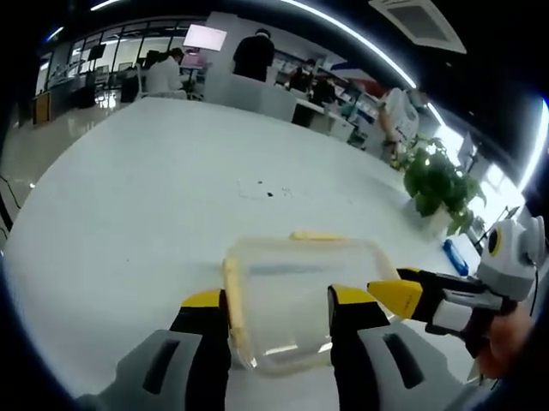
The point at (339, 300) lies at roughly 0.086 m from the camera.
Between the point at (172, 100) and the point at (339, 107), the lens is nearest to the point at (172, 100).
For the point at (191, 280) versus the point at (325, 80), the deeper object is the point at (325, 80).
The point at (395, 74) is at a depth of 3.031 m.
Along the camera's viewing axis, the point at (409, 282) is 0.106 m out.
